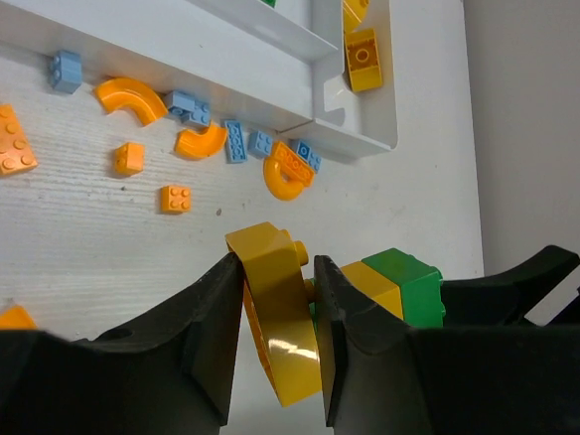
**Question:** Say which is nearer to the lens: pixel 204,198 or pixel 403,9.
**Answer:** pixel 204,198

**Question:** Where along the depth axis is pixel 132,189, counting from the camera? I need it in cm.
**Answer:** 24.1

**Question:** How far apart are pixel 13,243 and pixel 84,332 in real space, point to point? I need it in cm.
**Answer:** 5.9

**Question:** Depth estimate for pixel 84,332, please. I need it in cm.
**Answer:** 21.4

**Question:** What is the direct line distance between pixel 173,33 and pixel 363,218? I need it in cm.
**Answer:** 25.6

**Question:** Looking at this photo, what's the depth of pixel 13,243? I need it in cm.
**Answer:** 19.5

